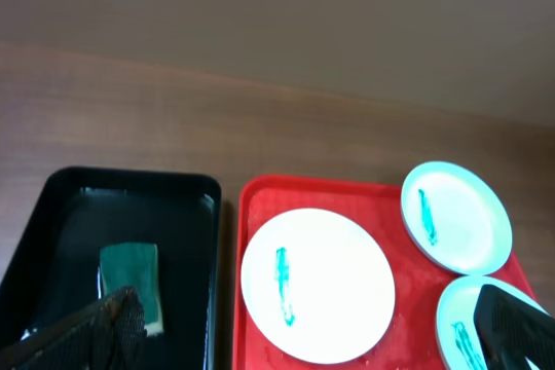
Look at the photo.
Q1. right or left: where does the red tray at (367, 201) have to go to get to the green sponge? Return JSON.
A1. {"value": "left"}

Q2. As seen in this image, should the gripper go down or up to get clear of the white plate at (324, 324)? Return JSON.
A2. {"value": "up"}

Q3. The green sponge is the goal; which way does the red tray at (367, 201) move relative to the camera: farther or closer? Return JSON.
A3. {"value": "closer"}

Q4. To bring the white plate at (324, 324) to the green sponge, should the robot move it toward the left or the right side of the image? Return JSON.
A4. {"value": "left"}

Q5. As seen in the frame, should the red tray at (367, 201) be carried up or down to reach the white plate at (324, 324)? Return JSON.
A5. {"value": "down"}

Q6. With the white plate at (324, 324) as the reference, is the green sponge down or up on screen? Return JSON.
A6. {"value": "up"}

